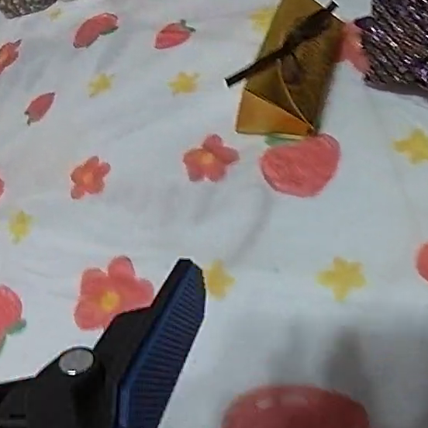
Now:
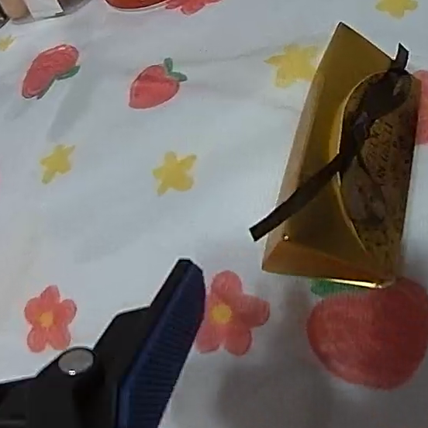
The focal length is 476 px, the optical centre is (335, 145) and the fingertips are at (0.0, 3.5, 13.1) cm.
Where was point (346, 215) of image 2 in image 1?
[283, 81]
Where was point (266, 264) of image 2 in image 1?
[238, 124]
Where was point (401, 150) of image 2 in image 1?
[323, 57]
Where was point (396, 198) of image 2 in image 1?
[317, 80]
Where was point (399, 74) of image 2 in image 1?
[327, 15]
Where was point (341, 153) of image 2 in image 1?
[280, 49]
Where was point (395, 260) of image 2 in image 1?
[315, 117]
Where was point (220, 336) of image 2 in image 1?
[204, 170]
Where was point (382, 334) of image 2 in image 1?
[307, 165]
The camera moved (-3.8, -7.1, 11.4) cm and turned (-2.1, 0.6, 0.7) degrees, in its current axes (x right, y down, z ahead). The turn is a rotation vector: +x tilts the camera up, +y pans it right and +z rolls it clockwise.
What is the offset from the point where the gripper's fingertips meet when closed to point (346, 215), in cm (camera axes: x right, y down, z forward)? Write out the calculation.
Same point in image 1: (283, 81)
Lens distortion: small
With the camera's turn undone = (283, 81) rotated by (2.1, -0.6, -0.7) degrees = (277, 64)
Disparity in y = 64 − 215 = -151 px
Pixels from centre = 64 − 145 = -81 px
Depth = (focal length × move down − pixels from centre × move ahead) ÷ disparity = (476 × (-7.1) − (-81) × 11.4) ÷ (-151) = (-3379.6 − (-923.4)) ÷ (-151) = -2456.2 ÷ (-151) = 16.3 cm
Right of the camera = (x − centre x) × depth ÷ focal length = (346 − 335) × 16.3 ÷ 476 = 0.4 cm
Down from the camera = (y − centre y) × depth ÷ focal length = (215 − 145) × 16.3 ÷ 476 = 2.4 cm
Offset = (right, down, depth) − fingertips = (0.4, 2.4, 16.3) − (0.0, 3.5, 13.1) = (0.4, -1.1, 3.2) cm
Is that point where the fingertips would close? no
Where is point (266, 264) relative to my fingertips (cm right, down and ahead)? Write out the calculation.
Same point in image 1: (238, 124)
Lens distortion: small
With the camera's turn undone = (238, 124) rotated by (2.1, -0.6, -0.7) degrees = (232, 108)
Disparity in y = 108 − 264 = -156 px
Pixels from centre = 108 − 145 = -37 px
Depth = (focal length × move down − pixels from centre × move ahead) ÷ disparity = (476 × (-7.1) − (-37) × 11.4) ÷ (-156) = (-3379.6 − (-421.8)) ÷ (-156) = -2957.8 ÷ (-156) = 19.0 cm
Right of the camera ≈ -2.8 cm
Down from the camera ≈ 4.9 cm
Offset = (right, down, depth) − fingertips = (-2.8, 4.9, 19.0) − (0.0, 3.5, 13.1) = (-2.8, 1.4, 5.9) cm
Is that point where the fingertips would close? no
